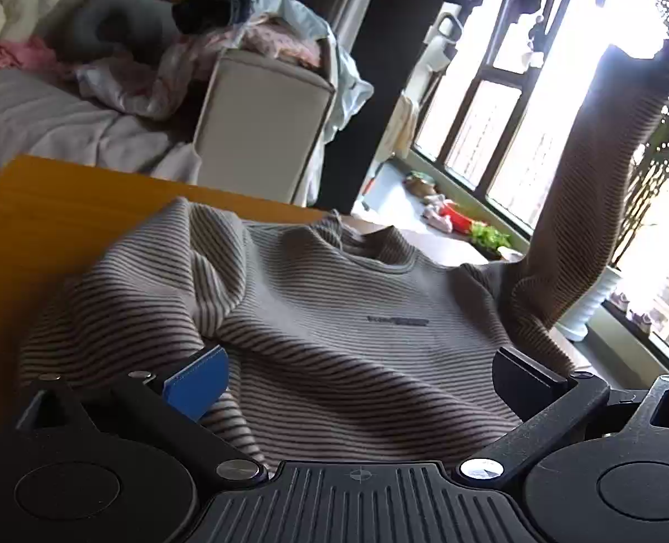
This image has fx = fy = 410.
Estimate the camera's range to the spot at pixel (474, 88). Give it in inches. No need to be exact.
That's 126 inches.

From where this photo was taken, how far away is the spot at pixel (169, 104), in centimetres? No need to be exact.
It's 76 centimetres away.

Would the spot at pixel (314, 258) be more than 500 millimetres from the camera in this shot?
No.

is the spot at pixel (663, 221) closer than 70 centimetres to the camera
No.

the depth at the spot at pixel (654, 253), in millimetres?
About 1608 millimetres.

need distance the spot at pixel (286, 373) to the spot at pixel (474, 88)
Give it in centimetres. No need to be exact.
About 361 centimetres, straight-line.

